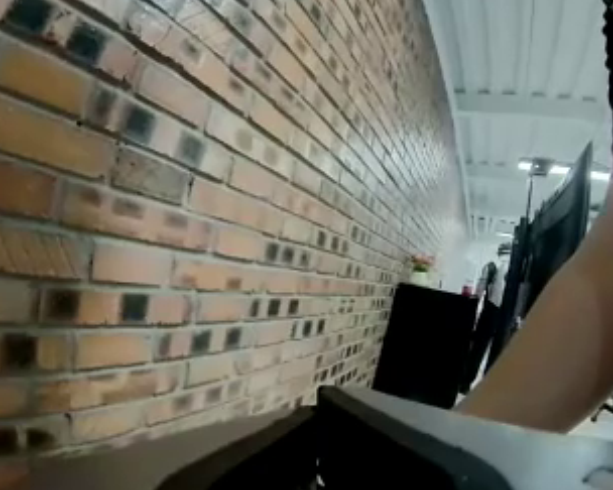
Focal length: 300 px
- the surface at [446, 105] depth: 2034 millimeters
- distance the surface at [210, 321] to the surface at [164, 265]: 149 millimeters
- the surface at [301, 174] distance from the surface at [577, 200]: 1051 millimeters
- excess range of the surface at [513, 91] relative to the surface at [301, 174]: 1681 millimeters
- the surface at [380, 295] to the surface at [446, 105] dist: 1610 millimeters
- the surface at [164, 265]-to-surface at [210, 321] depth gap: 96 millimeters
- measured depth of the surface at [380, 295]: 1355 millimeters
